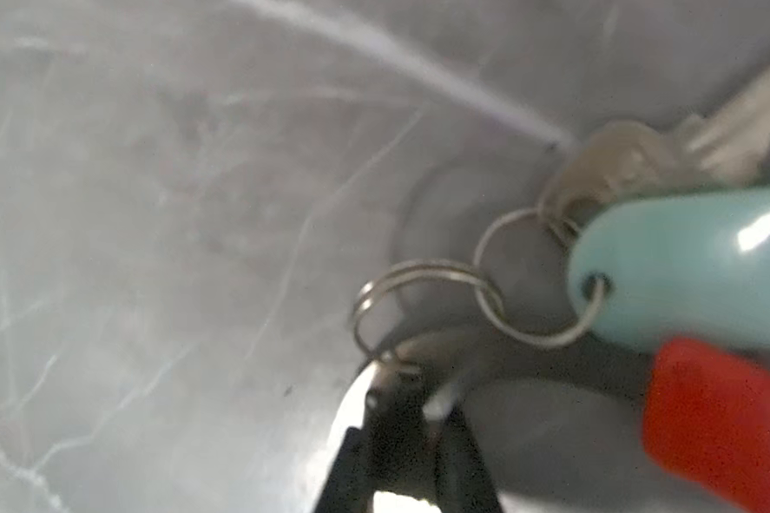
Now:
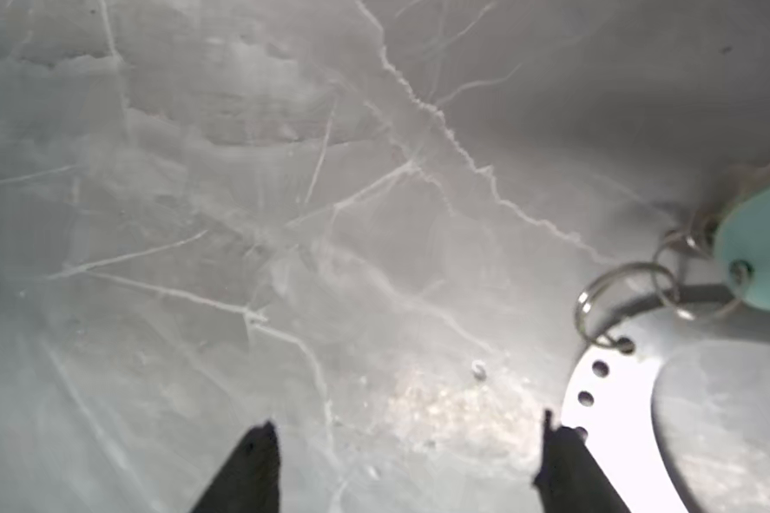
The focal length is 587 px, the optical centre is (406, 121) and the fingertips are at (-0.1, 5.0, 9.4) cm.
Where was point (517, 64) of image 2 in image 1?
[99, 420]
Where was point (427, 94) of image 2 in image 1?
[22, 458]
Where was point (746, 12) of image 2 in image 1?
[294, 350]
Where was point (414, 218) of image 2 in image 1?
out of view
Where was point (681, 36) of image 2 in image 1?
[242, 379]
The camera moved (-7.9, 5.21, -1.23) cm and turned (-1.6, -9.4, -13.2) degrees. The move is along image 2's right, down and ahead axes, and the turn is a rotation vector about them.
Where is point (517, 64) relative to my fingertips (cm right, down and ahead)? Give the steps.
In image 1: (99, 420)
Lens distortion: small
Without the rotation = (99, 420) rotated by (1.6, 9.4, 13.2) degrees = (163, 318)
Disparity in x = 163 - 517 = -354 px
Pixels from centre = 163 - 406 = -243 px
Depth = (focal length · move right - pixels from centre · move ahead) / disparity = (587 · (-7.9) - (-243) · (-1.23)) / (-354) = (-4637.3 - 298.89) / (-354) = -4936.19 / (-354) = 13.9 cm
Right of the camera = (x - centre x) · depth / focal length = (517 - 406) · 13.9 / 587 = 2.6 cm
Down from the camera = (y - centre y) · depth / focal length = (64 - 121) · 13.9 / 587 = -1.3 cm
Offset = (right, down, depth) - fingertips = (2.6, -1.3, 13.9) - (-0.1, 5.0, 9.4) = (2.7, -6.3, 4.5) cm
Between the fingers? no
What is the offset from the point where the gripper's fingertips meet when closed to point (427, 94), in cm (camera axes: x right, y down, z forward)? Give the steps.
In image 1: (22, 458)
Lens distortion: small
Without the rotation = (22, 458) rotated by (1.6, 9.4, 13.2) degrees = (95, 331)
Disparity in x = 95 - 427 = -332 px
Pixels from centre = 95 - 406 = -311 px
Depth = (focal length · move right - pixels from centre · move ahead) / disparity = (587 · (-7.9) - (-311) · (-1.23)) / (-332) = (-4637.3 - 382.53) / (-332) = -5019.83 / (-332) = 15.1 cm
Right of the camera = (x - centre x) · depth / focal length = (427 - 406) · 15.1 / 587 = 0.5 cm
Down from the camera = (y - centre y) · depth / focal length = (94 - 121) · 15.1 / 587 = -0.7 cm
Offset = (right, down, depth) - fingertips = (0.5, -0.7, 15.1) - (-0.1, 5.0, 9.4) = (0.6, -5.7, 5.7) cm
Between the fingers? no
